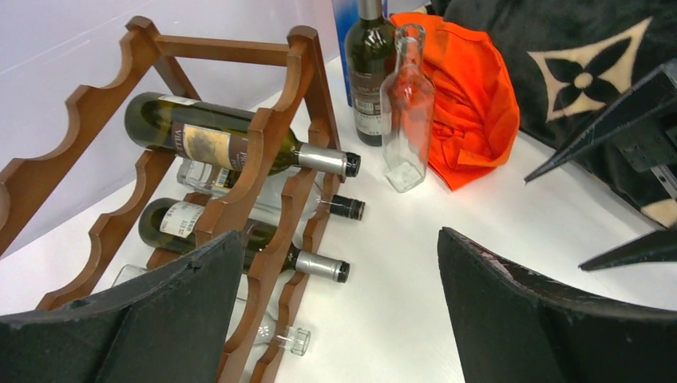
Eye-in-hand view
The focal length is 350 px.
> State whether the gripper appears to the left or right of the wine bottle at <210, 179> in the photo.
right
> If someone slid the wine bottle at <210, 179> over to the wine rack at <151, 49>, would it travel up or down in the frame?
up
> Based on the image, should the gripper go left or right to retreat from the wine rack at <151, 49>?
right
